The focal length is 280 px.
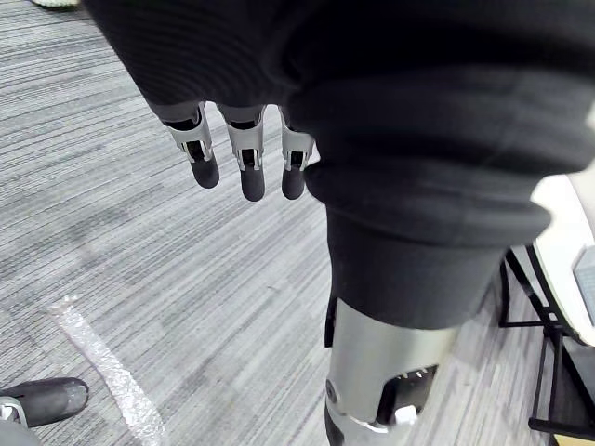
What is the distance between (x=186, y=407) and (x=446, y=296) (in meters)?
0.630

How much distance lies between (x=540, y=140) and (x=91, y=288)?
2.109 ft

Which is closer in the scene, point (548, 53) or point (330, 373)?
point (548, 53)

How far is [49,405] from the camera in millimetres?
435

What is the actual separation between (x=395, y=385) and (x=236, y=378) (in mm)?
615

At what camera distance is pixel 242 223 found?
701 millimetres

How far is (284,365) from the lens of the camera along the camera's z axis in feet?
2.195

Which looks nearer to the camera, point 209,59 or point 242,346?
point 209,59

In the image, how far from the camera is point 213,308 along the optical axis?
613 mm

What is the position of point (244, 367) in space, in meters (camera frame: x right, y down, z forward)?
(-0.132, 0.297, 0.617)

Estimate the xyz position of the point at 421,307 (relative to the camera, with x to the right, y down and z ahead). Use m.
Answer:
(0.029, 0.019, 0.071)

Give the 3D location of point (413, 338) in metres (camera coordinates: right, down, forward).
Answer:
(0.028, 0.028, 0.074)

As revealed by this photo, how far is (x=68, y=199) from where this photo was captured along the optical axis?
537mm

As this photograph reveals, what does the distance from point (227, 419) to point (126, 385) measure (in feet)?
0.674

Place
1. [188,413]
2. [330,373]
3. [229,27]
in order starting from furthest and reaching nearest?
[188,413] > [330,373] > [229,27]

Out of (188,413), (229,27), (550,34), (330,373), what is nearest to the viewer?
(550,34)

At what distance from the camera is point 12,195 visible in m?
0.497

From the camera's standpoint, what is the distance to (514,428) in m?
1.346

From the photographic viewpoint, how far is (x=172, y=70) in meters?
0.079

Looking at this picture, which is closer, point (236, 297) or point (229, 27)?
point (229, 27)

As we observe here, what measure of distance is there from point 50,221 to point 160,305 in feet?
0.803

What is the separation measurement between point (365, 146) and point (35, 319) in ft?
2.061

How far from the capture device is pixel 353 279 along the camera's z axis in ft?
0.246
